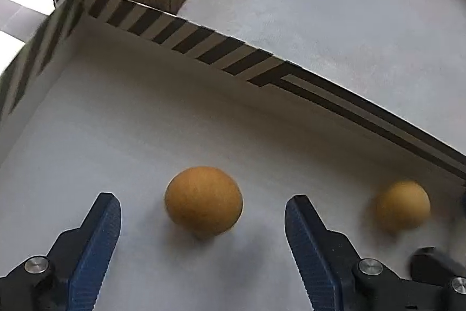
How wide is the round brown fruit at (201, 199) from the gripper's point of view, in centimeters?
approximately 2.8 cm
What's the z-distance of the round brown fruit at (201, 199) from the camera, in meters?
approximately 0.112 m
